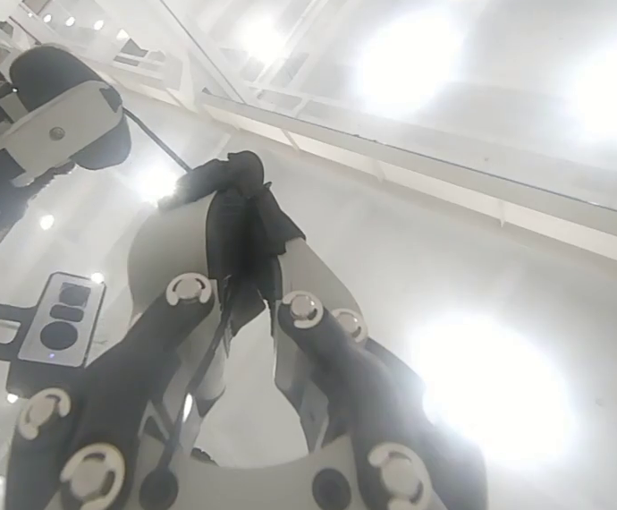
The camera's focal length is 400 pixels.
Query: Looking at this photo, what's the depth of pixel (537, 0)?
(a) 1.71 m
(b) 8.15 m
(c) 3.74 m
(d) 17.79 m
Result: c
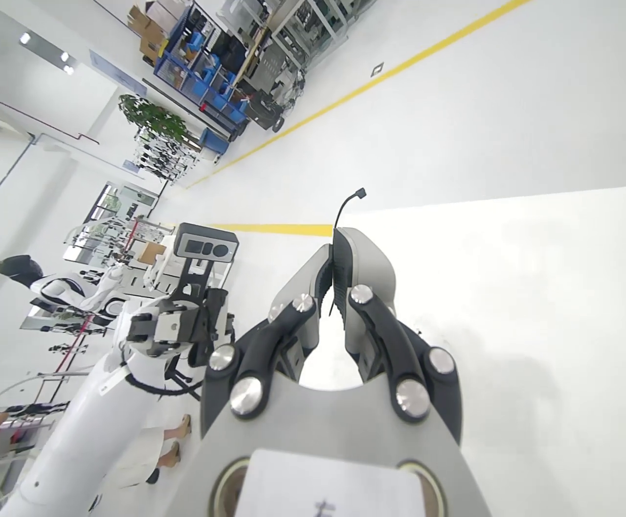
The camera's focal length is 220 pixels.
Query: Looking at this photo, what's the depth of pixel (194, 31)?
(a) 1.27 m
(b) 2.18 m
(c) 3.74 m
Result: c
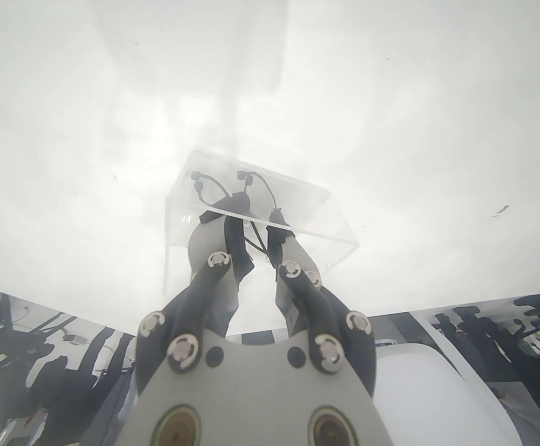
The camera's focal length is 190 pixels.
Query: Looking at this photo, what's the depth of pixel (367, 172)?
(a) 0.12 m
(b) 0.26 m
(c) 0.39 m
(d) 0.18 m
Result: a
